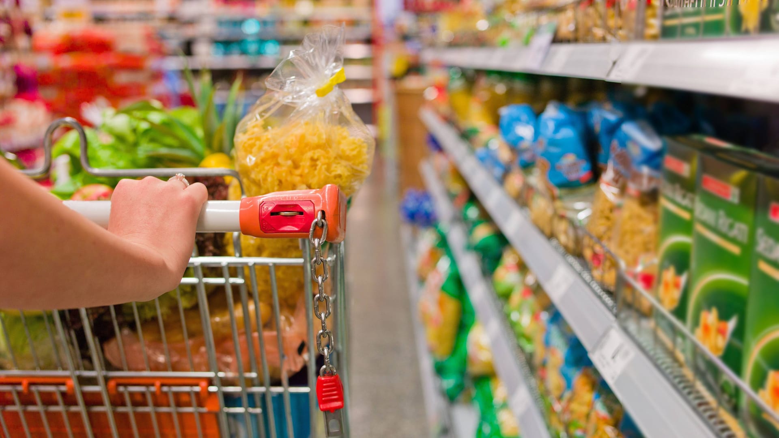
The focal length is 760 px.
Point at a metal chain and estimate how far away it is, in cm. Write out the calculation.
Position in the image: (322, 294)
Edges: (318, 213), (327, 373)
Span in pixels = sqrt((327 - 318)^2 + (373 - 213)^2) = 160 px
Physical span: about 18.3 cm
Depth = focal length * physical span / span in pixels = 760 * 18.3 / 160 = 86.9 cm
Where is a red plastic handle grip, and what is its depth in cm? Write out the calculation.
Position in the image: (294, 213)
Edges: (240, 217), (345, 210)
Span in pixels = sqrt((345 - 240)^2 + (217 - 210)^2) = 105 px
Physical span: about 11.9 cm
Depth = focal length * physical span / span in pixels = 760 * 11.9 / 105 = 86.1 cm
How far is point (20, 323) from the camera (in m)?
1.06
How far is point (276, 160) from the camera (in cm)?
100.0
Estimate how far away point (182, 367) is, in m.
1.09
